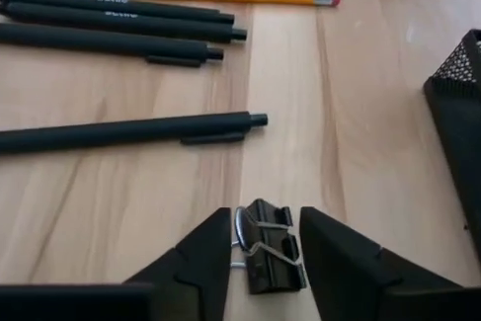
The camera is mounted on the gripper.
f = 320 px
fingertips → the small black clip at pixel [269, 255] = 0.7 inches.
